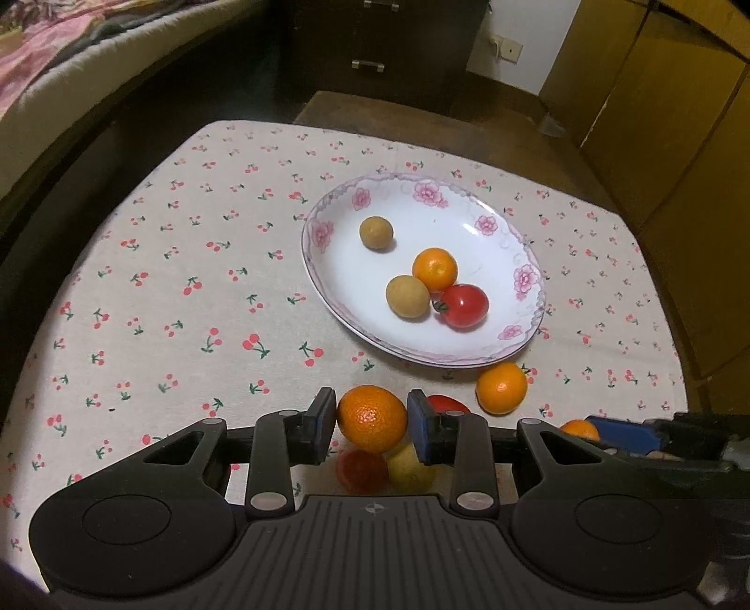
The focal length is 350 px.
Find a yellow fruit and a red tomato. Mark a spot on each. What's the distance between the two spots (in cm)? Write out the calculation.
Yellow fruit: pixel (407, 295), depth ≈ 22.9 cm
Red tomato: pixel (462, 306), depth ≈ 22.8 cm
Gap in the image plane ≈ 3.7 cm
Depth gap = 22.9 − 22.8 = 0.1 cm
Total distance = √(gap in the image plane² + depth gap²) = √(3.7² + 0.1²) = 3.7 cm
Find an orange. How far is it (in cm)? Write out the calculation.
Pixel: (371, 415)
Opposite edges: (353, 444), (389, 391)
Size in pixels = √((389 − 353)² + (444 − 391)²) = 64 px
True size ≈ 2.8 cm
Distance = focal length × true size ÷ size in pixels = 350 × 2.8 ÷ 64 = 15.3 cm
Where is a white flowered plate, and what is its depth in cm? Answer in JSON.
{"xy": [428, 212], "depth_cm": 30.4}
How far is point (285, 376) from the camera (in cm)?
21.2
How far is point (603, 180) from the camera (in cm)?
83.8
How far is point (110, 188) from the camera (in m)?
0.276
